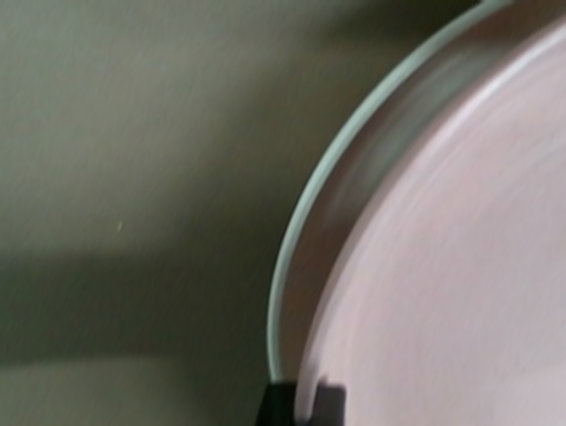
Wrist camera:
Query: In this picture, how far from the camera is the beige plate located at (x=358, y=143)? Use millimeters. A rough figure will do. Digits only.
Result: 171
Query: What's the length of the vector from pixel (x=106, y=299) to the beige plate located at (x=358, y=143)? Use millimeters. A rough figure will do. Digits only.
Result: 82
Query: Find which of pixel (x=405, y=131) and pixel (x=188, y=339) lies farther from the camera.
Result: pixel (x=188, y=339)
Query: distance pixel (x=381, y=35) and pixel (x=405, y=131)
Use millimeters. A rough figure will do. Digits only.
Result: 26
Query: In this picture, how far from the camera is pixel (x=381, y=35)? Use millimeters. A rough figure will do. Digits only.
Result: 168
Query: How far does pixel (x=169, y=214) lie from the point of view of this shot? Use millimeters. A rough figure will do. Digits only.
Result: 183
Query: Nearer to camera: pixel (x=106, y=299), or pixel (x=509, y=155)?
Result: pixel (x=509, y=155)
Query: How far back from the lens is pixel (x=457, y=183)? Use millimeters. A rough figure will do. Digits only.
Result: 162
